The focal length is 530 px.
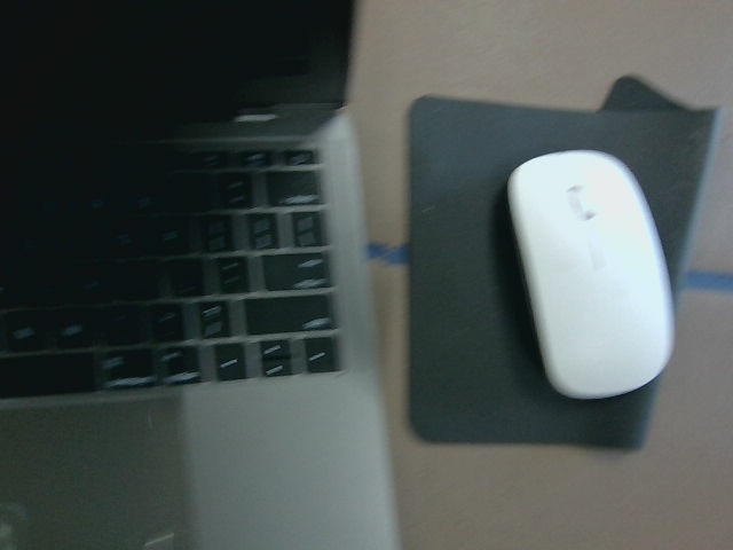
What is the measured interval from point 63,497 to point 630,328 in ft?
0.825

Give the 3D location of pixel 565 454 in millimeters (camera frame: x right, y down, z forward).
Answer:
(93, 83, 251)

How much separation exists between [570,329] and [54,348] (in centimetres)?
21.9

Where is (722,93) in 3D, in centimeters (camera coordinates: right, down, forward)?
(18.3, -9.5, 27.2)

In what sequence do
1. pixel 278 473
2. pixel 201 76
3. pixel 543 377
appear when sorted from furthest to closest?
pixel 543 377 > pixel 278 473 > pixel 201 76

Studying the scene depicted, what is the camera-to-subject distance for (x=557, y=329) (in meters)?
0.233

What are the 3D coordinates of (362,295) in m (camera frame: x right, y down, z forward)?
(-0.002, 0.008, 0.239)

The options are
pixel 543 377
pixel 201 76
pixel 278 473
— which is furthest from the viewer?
pixel 543 377

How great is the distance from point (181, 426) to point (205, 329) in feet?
0.139

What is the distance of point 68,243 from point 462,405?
7.32 inches

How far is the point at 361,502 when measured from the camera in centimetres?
23.5

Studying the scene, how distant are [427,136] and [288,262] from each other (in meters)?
0.089

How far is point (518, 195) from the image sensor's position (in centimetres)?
23.8

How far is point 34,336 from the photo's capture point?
0.220 m

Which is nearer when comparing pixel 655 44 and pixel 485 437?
pixel 485 437

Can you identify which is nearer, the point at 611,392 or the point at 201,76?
the point at 201,76

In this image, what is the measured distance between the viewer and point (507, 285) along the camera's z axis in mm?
252

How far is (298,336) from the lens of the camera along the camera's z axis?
23.4 cm

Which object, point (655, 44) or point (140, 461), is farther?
point (655, 44)

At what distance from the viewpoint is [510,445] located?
248 millimetres

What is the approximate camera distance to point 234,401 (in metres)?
0.229

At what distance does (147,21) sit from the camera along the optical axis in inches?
6.58

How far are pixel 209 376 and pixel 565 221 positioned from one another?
0.552 ft
